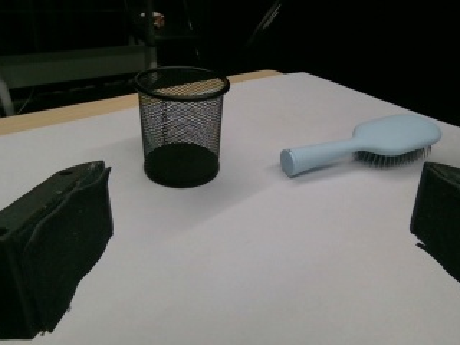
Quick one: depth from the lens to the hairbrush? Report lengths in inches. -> About 14.8 inches.
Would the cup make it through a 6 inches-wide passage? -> Yes
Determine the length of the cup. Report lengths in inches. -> It comes to about 4.9 inches.
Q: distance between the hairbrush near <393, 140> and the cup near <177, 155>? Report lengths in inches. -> Estimated: 10.1 inches.
